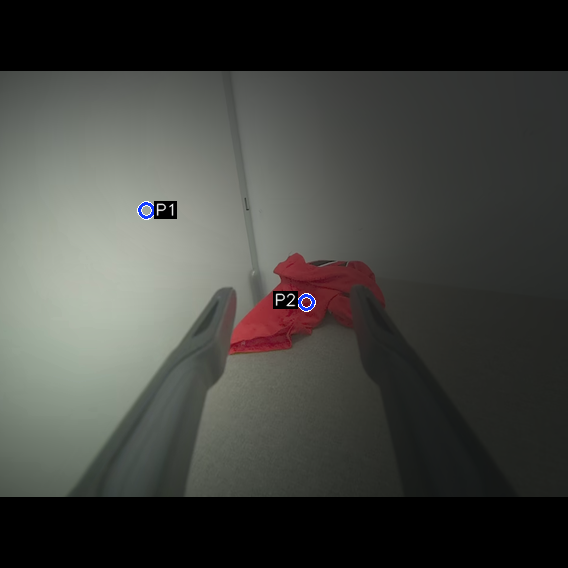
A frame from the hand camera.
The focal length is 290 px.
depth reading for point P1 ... 56.8cm
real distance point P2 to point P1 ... 37.0cm
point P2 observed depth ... 42.8cm
